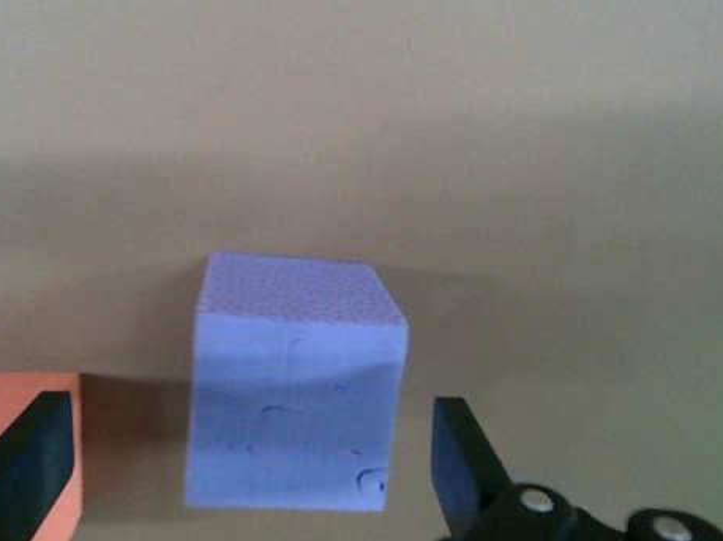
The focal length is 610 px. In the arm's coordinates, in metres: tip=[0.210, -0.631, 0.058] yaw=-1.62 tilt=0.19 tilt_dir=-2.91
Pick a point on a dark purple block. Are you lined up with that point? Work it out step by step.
Dark purple block: pixel (295, 384)
Going straight down, the gripper lands at: (253, 412)
Error right in the image ≈ 0.013 m
Error up in the image ≈ 0.009 m
Image right, in the arm's axes = (cos(yaw), sin(yaw)) = (cos(-1.62), sin(-1.62)) = (-0.049, -0.999)
Image up, in the arm's axes = (-sin(yaw), cos(yaw)) = (0.999, -0.049)
Move = error right × image right + error up × image up = 0.013 × (-0.049, -0.999) + 0.009 × (0.999, -0.049) = (0.008, -0.013) m
Target = tip + move = (0.210, -0.631) + (0.008, -0.013) = (0.218, -0.644) m
Distance to move = √(0.008² + (-0.013)²) = 0.015 m
Lined up (within 0.02 m)? 0.015 < 0.02, so yes
